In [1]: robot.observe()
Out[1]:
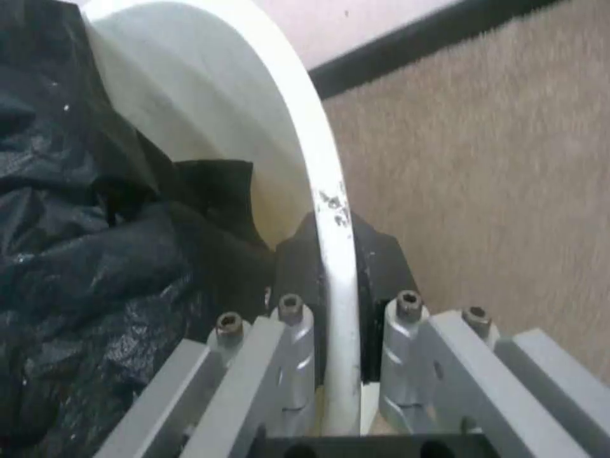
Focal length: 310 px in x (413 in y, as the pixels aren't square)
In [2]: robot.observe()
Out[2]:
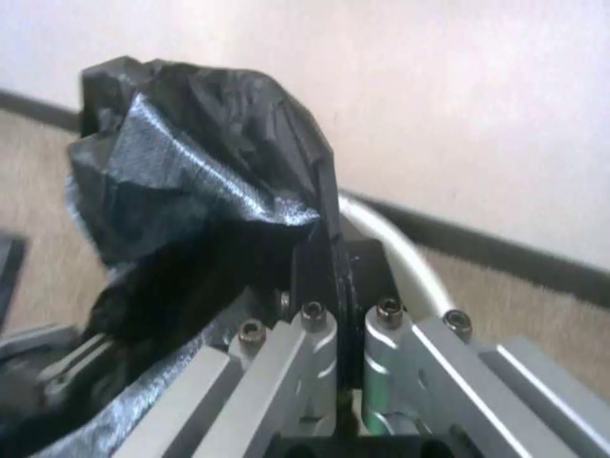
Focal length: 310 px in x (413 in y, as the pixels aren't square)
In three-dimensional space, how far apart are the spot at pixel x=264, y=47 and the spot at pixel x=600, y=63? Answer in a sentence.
Going straight from the spot at pixel x=264, y=47 to the spot at pixel x=600, y=63 covers 40.5 cm.
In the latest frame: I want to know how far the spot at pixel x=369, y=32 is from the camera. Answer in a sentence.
From the lens, the spot at pixel x=369, y=32 is about 39.3 cm away.
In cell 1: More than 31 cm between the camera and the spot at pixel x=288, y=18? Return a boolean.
True
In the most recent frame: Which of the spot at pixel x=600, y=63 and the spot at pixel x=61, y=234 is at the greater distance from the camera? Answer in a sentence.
Between the spot at pixel x=61, y=234 and the spot at pixel x=600, y=63, the one that lies farther from the camera is the spot at pixel x=61, y=234.
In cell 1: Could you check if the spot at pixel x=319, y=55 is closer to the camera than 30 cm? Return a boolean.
False
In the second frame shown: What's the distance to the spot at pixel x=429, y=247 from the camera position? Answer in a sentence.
The camera sees the spot at pixel x=429, y=247 at a depth of 56.4 cm.
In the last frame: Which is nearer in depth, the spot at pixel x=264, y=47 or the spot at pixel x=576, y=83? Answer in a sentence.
Of the spot at pixel x=264, y=47 and the spot at pixel x=576, y=83, nearest the camera position is the spot at pixel x=576, y=83.
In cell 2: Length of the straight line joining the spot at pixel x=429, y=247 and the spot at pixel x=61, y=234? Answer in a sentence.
The real-world distance between the spot at pixel x=429, y=247 and the spot at pixel x=61, y=234 is approximately 72.6 cm.
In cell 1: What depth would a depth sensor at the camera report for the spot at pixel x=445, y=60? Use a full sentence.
The distance from the camera to the spot at pixel x=445, y=60 comes out to 45.3 cm.
